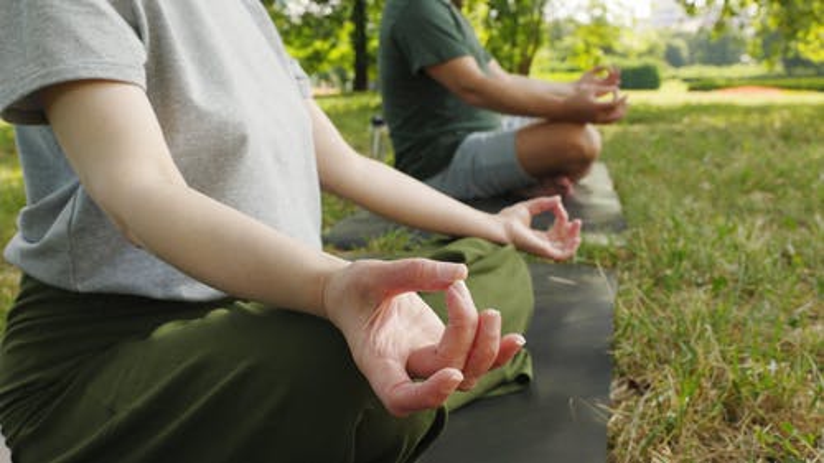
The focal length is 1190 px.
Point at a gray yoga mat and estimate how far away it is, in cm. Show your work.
Pixel: (577, 203)
Edge pixels: (323, 236), (620, 203)
Size in pixels = √((620 - 323)² + (236 - 203)²) = 299 px
Actual size ≈ 62.0 cm
Distance = focal length · actual size / size in pixels = 1190 · 62.0 / 299 = 246.8 cm
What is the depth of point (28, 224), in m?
1.08
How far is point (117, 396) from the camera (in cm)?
99.0
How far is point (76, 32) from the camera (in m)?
0.93
